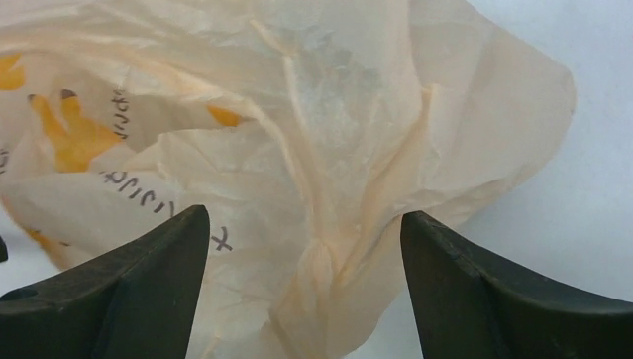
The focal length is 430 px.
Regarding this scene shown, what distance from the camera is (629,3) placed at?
0.284 meters

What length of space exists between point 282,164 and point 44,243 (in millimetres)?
117

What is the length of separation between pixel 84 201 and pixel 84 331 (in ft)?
0.453

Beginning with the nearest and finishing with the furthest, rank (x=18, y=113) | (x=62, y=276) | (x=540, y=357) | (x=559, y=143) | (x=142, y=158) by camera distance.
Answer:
(x=540, y=357), (x=62, y=276), (x=142, y=158), (x=18, y=113), (x=559, y=143)

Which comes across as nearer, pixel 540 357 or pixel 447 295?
pixel 540 357

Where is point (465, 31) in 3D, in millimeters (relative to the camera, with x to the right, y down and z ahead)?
(96, -96, 274)

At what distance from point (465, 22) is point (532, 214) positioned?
0.440 feet

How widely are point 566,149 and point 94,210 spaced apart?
28.3 centimetres

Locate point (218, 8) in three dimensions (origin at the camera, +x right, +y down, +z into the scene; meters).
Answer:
(-0.055, -0.097, 0.239)

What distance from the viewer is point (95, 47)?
0.759 ft

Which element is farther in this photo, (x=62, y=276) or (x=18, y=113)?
(x=18, y=113)

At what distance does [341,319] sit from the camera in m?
0.210

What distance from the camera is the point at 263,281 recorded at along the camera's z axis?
0.637 ft

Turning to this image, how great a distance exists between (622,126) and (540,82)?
6.4 cm

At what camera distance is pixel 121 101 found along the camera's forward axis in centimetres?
22.8

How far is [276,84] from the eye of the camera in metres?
0.230

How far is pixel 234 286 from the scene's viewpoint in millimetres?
193

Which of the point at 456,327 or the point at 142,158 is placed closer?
the point at 456,327

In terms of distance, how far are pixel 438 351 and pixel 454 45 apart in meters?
0.214

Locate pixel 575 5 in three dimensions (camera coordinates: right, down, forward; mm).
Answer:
(176, -118, 287)

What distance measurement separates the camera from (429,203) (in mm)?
232

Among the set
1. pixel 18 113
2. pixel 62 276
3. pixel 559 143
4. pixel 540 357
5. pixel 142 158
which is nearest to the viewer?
pixel 540 357

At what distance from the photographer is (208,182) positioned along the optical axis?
19.0 centimetres
